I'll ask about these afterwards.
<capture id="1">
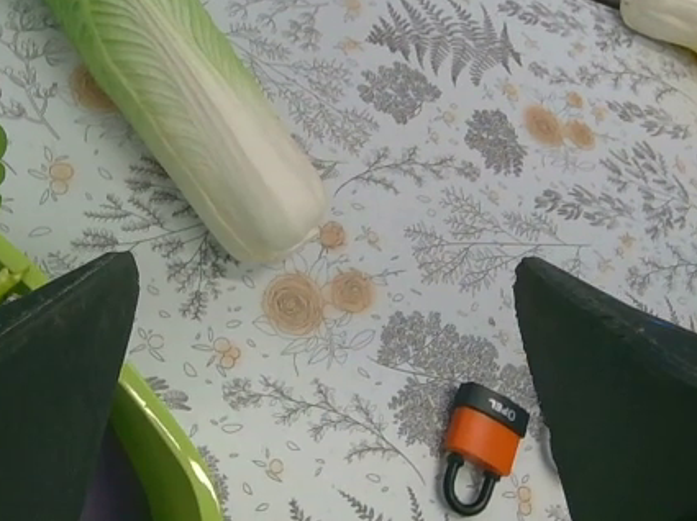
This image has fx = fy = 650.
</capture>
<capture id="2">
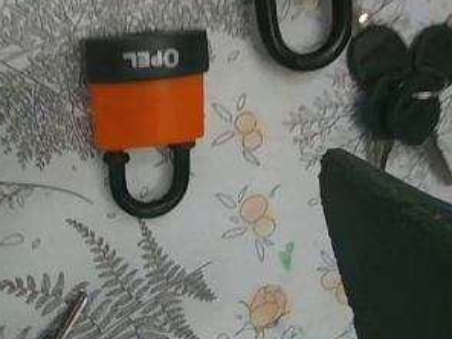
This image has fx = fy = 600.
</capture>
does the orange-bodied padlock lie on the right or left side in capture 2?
left
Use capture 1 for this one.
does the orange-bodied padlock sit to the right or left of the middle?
right
